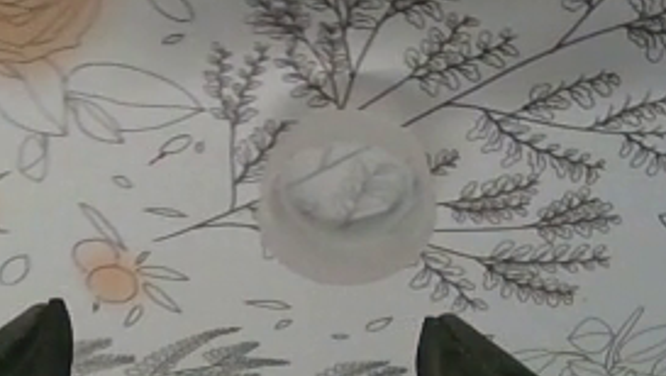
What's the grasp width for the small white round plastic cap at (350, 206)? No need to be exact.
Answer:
about 3 centimetres
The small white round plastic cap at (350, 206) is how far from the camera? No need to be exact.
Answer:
about 19 centimetres
